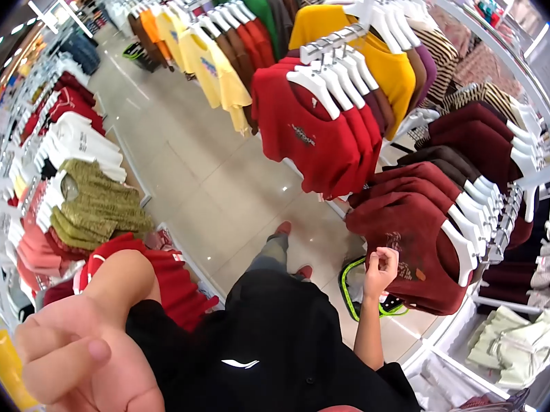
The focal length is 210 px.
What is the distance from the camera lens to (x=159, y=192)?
176.6 centimetres

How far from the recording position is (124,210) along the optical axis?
3.031ft

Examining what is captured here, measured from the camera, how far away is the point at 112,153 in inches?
43.75

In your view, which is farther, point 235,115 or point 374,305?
point 235,115

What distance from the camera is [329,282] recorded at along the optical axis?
4.449 ft

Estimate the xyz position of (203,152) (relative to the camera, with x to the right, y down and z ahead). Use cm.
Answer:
(-58.6, -44.2, 164.3)

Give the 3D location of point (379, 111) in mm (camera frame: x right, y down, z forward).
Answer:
(284, -258, 489)

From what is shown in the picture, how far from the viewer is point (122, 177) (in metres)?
1.11

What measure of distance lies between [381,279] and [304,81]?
491 mm

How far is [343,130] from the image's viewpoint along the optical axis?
476 millimetres

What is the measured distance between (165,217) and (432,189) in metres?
1.84

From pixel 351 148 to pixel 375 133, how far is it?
0.299 ft

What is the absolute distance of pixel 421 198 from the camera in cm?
44.8

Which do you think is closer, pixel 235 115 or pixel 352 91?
pixel 352 91

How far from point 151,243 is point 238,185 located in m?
0.83

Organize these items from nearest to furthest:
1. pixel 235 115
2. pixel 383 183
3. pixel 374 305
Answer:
pixel 374 305
pixel 383 183
pixel 235 115

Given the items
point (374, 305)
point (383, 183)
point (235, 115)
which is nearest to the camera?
point (374, 305)

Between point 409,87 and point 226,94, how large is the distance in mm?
648

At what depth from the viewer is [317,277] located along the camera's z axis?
4.618ft

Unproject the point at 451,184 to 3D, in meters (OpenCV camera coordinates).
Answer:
(0.442, -0.056, 0.397)

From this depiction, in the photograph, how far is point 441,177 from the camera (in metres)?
0.41

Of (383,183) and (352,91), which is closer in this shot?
(352,91)

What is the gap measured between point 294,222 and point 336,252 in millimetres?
390
